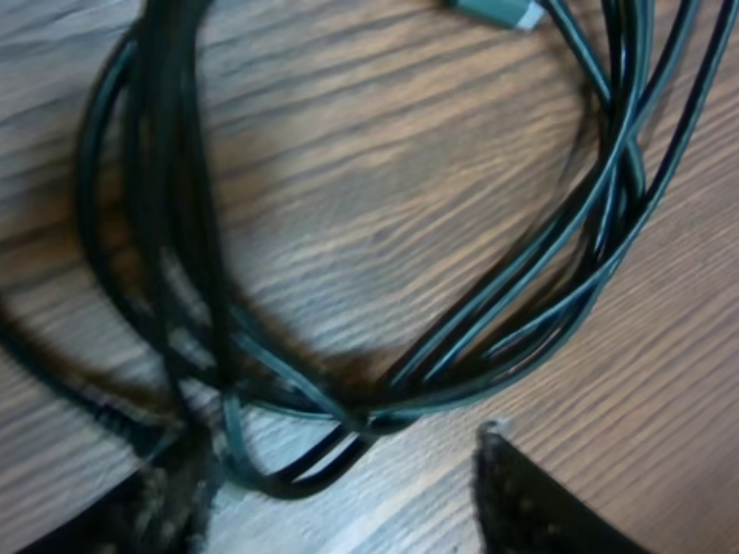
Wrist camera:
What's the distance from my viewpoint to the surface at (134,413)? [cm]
Depth: 13.0 centimeters.
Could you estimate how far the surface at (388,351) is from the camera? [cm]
The surface at (388,351) sits about 15.6 centimeters away.
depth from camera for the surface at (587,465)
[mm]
That's 213 millimeters.
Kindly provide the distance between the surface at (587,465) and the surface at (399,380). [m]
Estimated: 0.109 meters.
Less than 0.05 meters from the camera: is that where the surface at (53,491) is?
no
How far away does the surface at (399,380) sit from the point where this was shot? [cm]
I'd estimate 15.9 centimeters.
